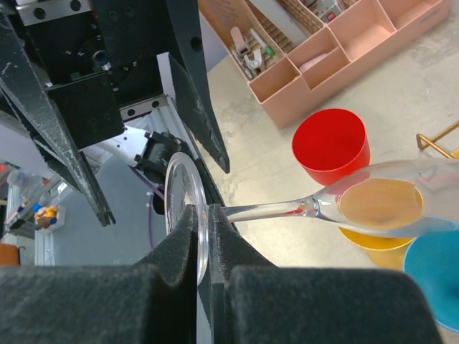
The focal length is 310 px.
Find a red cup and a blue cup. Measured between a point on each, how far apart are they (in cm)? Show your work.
Red cup: pixel (331, 150), depth ≈ 41.4 cm
Blue cup: pixel (455, 259), depth ≈ 28.8 cm
Difference in the image plane ≈ 13.1 cm
Depth difference = 41.4 − 28.8 = 12.6 cm
Distance = √(difference in the image plane² + depth difference²) = √(13.1² + 12.6²) = 18.2 cm
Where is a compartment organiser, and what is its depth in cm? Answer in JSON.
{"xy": [363, 29], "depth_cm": 54.9}
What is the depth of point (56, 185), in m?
1.010
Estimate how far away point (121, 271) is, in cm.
3.4
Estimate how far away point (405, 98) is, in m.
0.490
